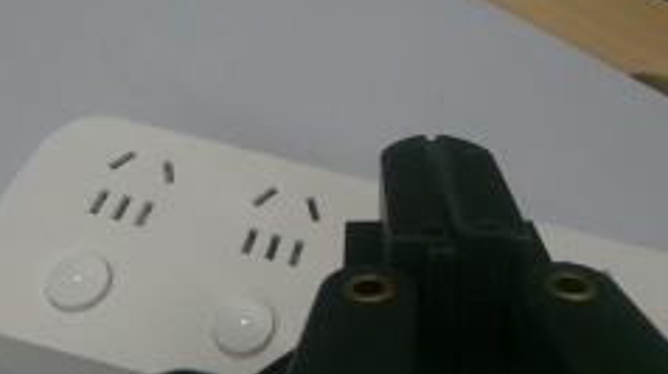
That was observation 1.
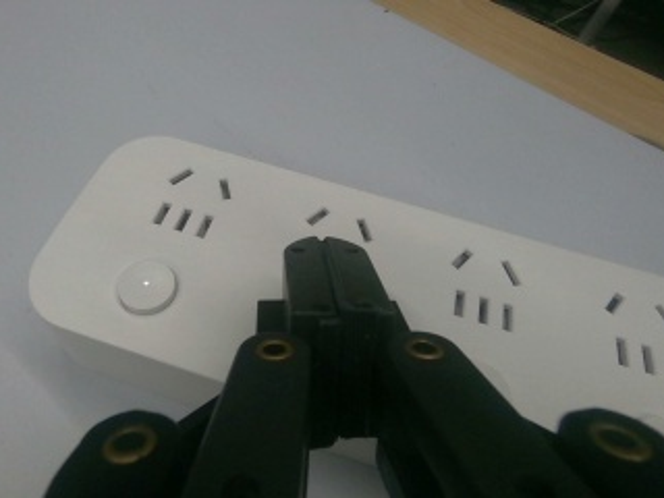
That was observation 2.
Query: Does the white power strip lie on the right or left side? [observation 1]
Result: left
